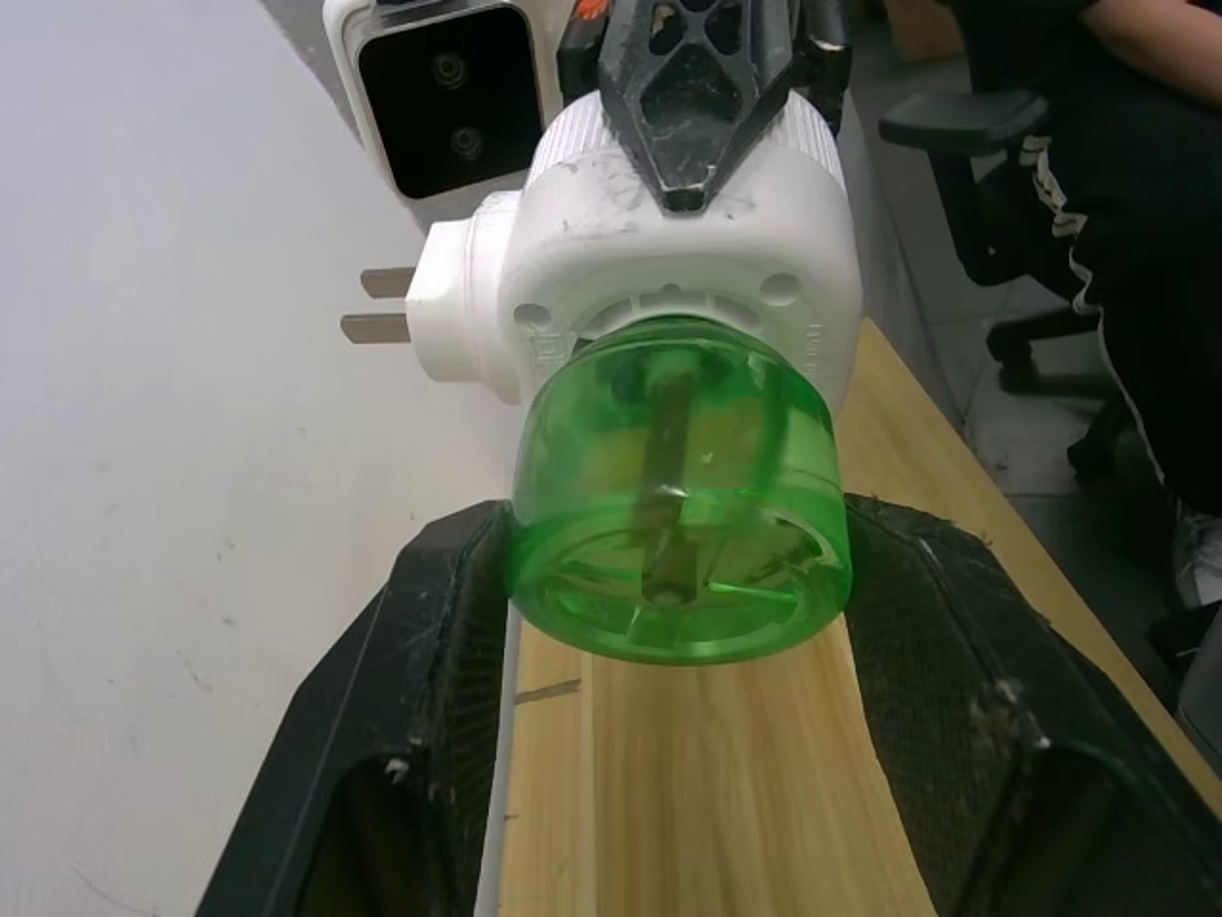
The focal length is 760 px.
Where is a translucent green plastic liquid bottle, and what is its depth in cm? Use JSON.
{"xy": [680, 539], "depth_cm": 8.4}
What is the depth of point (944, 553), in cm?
7.5
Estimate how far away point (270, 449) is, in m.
0.363
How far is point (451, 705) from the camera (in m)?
0.064
